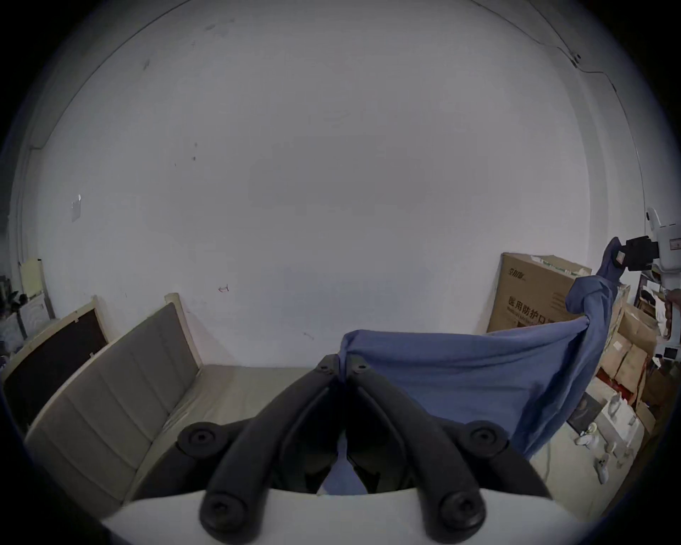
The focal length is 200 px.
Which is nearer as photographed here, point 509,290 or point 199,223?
point 199,223

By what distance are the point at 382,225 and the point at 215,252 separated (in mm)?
647

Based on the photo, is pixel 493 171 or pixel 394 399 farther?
pixel 493 171

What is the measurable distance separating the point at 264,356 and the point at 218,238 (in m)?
0.544

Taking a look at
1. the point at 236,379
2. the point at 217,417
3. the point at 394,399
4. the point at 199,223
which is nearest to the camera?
the point at 394,399

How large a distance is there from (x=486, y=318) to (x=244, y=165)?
129.8cm

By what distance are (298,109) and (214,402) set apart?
1.156 metres

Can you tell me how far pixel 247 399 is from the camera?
63.2 cm

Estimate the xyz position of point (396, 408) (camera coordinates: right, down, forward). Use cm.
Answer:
(2.0, 4.8, 6.0)

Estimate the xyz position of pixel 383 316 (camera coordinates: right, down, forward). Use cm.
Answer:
(17.4, 17.7, 80.4)

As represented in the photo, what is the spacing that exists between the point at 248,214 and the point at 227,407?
0.733 meters

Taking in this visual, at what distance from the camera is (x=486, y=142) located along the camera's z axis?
0.613m

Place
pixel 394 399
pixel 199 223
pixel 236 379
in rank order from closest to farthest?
pixel 394 399
pixel 199 223
pixel 236 379

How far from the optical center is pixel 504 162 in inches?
25.12

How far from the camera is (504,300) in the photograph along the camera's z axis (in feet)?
2.523

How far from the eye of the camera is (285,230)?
68.7cm

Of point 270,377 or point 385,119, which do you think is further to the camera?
point 270,377

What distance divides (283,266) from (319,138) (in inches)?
18.85

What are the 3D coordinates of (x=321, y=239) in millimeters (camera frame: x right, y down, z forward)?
(-67, -121, 705)

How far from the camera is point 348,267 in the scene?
0.739 metres

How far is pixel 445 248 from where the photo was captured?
742 mm

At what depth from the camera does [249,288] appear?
0.737 metres

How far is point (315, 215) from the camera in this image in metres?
0.681
